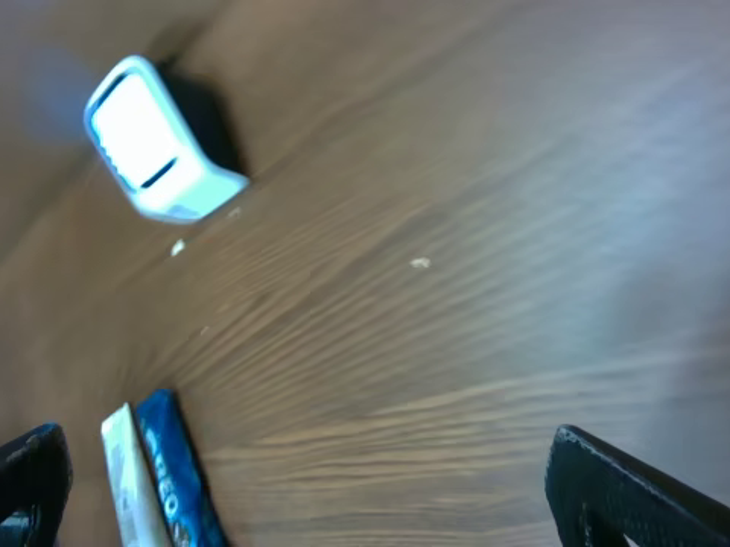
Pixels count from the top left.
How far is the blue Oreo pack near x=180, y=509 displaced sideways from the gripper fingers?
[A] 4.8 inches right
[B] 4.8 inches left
[B] 4.8 inches left
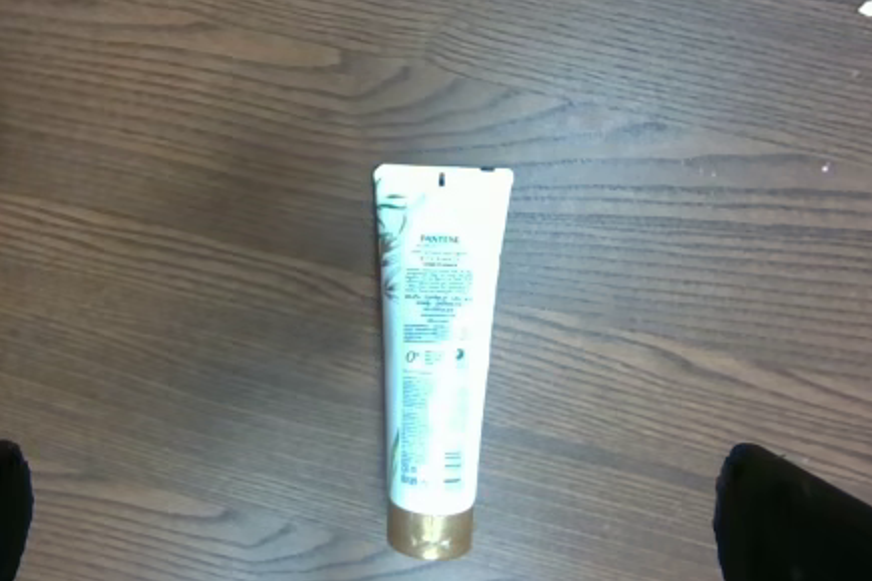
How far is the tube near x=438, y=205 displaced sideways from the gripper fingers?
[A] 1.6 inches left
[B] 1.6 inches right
[B] 1.6 inches right
